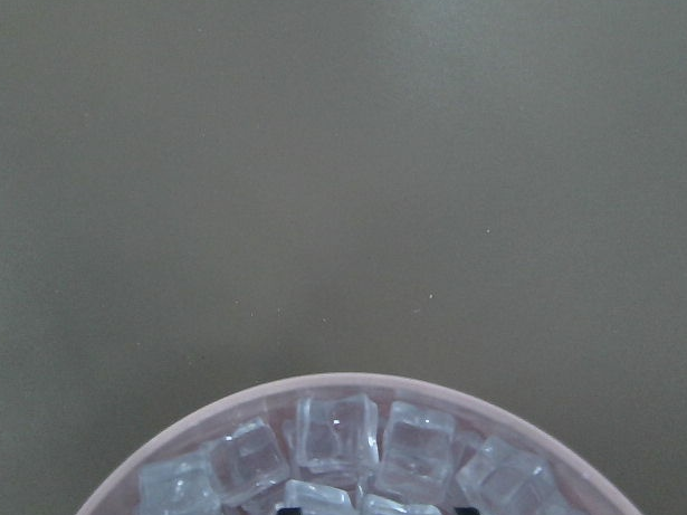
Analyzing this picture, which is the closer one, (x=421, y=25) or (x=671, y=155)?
(x=671, y=155)

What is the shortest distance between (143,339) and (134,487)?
0.113 metres

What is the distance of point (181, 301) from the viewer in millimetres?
264

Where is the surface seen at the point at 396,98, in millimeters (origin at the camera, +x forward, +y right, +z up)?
(272, 27, 83)

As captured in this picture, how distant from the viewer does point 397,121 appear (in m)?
0.269

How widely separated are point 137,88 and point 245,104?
65 millimetres

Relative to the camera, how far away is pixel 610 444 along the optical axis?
0.738ft

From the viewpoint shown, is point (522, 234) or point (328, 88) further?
point (328, 88)

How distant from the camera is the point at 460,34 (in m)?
0.275

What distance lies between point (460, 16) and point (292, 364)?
7.95 inches

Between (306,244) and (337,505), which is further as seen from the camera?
(306,244)

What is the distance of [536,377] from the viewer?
235mm

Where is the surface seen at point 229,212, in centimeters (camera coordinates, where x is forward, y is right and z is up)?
(27.0, -5.9, 2.3)

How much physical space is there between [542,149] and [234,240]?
16.1cm

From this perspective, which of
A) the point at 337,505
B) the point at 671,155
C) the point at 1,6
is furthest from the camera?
the point at 1,6

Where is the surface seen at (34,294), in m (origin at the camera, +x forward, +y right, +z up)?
(0.275, -0.165, -0.020)

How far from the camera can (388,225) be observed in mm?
258

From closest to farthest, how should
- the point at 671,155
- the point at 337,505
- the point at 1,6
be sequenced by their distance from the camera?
the point at 337,505 → the point at 671,155 → the point at 1,6

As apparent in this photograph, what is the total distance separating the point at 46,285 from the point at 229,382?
11.5 cm

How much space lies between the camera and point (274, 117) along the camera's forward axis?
279 millimetres

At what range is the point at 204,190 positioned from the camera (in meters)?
0.275

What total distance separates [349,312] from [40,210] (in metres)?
0.181

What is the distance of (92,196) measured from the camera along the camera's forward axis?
0.928 ft
